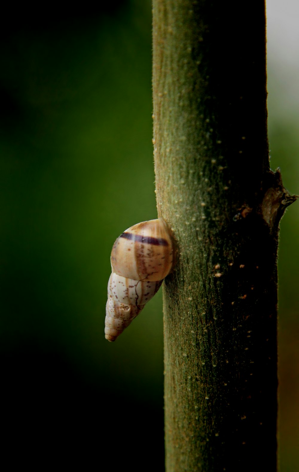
Between the surface at <175, 258> and the knot on branch at <274, 199>, how far is it? Report lengths in centimetres.
1.7 centimetres

What's the distance to the surface at <237, 24> from the camera position?
[1] 8.7 centimetres [2] 5.1 centimetres
[2] 5.1 centimetres

Is the gap between the camera and the knot on branch smaller than 10 centimetres?
[1] Yes [2] No
[1] Yes

